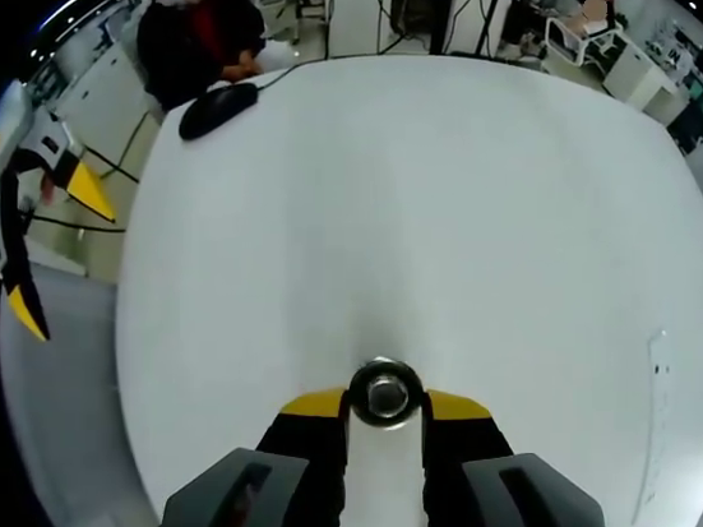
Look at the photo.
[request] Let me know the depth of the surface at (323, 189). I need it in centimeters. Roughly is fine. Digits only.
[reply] 23
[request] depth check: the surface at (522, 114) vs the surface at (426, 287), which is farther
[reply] surface at (522, 114)
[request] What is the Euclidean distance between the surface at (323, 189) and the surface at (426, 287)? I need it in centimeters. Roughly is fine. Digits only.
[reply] 12
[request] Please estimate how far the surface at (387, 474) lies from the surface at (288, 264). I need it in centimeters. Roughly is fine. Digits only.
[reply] 17
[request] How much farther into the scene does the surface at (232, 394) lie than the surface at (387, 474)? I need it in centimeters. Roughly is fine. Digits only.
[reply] 3
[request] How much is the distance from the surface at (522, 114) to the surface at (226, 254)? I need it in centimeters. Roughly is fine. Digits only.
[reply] 36
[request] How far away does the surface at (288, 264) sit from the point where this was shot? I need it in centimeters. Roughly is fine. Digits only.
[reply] 21
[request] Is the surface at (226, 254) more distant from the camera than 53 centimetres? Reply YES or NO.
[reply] NO.
